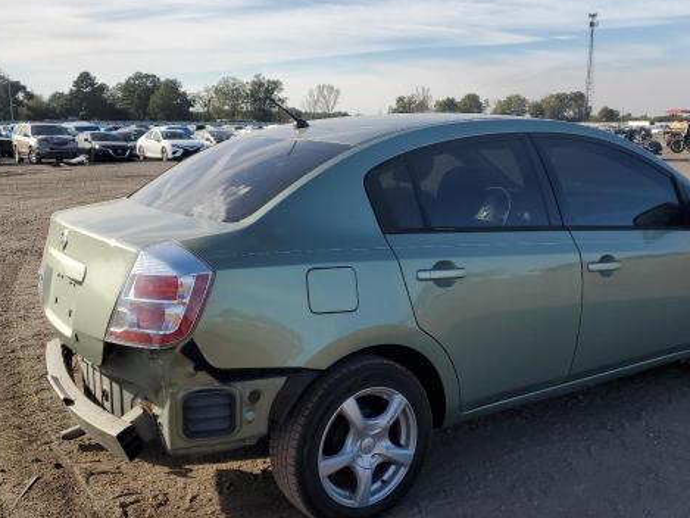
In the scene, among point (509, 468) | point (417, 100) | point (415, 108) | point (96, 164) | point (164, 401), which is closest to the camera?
point (164, 401)

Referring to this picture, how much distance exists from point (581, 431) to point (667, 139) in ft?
153

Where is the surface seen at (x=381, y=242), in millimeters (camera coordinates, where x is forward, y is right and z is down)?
(3166, 155, -71)

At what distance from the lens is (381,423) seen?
316 centimetres

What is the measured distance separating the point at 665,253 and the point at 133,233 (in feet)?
9.34

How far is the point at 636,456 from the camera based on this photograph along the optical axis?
3767 mm

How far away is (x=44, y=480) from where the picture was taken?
3.58 metres

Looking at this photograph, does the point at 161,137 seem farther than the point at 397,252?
Yes

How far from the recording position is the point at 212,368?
2.82 metres

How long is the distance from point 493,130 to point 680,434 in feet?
6.35

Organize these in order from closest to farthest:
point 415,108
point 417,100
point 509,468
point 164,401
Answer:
1. point 164,401
2. point 509,468
3. point 415,108
4. point 417,100

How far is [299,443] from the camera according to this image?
2.95 metres

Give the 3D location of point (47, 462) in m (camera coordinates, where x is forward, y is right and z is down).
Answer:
(3.76, -1.47, 1.01)

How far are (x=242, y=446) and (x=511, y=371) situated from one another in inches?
54.5

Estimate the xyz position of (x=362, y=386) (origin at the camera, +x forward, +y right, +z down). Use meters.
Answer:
(3.07, 0.07, 0.52)

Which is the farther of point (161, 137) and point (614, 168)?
point (161, 137)

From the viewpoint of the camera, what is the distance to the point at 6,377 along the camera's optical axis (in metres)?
4.97

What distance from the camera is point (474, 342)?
3.40 meters

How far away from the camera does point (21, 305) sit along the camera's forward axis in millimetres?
6957

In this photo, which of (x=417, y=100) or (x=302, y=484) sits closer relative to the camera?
(x=302, y=484)

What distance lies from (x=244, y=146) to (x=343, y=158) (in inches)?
32.7

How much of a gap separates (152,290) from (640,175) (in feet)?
9.40

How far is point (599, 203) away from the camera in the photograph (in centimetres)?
400
